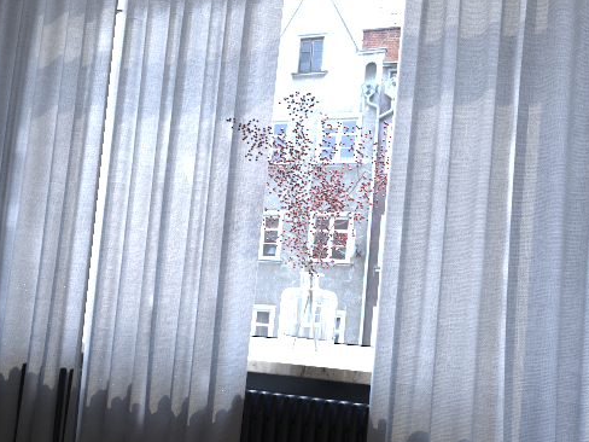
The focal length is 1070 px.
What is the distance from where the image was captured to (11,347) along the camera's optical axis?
3778 mm

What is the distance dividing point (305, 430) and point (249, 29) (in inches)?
49.1

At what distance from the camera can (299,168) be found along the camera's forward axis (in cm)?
333

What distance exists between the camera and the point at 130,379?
347 centimetres

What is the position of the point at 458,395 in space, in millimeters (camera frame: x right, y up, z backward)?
(433, -462, -2828)

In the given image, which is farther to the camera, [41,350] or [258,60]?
[41,350]

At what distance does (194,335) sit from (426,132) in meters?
0.95

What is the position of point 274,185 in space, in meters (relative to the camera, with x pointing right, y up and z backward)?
(-0.07, 0.12, -3.75)

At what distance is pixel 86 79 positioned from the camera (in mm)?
3755

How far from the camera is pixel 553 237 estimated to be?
2.77 metres

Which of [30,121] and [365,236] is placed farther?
[30,121]

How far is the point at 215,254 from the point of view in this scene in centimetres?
332

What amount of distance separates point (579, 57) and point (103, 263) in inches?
66.0

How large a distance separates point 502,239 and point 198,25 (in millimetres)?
1314

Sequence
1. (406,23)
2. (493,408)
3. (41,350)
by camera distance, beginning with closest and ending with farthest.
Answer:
(493,408) → (406,23) → (41,350)

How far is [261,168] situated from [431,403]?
36.8 inches

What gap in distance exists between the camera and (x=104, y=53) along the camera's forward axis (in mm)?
3798

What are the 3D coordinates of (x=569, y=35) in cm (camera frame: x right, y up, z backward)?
(72, 49, -283)

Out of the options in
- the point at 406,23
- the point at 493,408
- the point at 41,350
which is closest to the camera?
the point at 493,408

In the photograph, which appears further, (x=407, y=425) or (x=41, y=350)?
(x=41, y=350)

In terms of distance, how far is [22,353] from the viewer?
12.4 feet

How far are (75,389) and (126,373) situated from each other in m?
0.21

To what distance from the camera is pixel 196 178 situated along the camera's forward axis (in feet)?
11.1
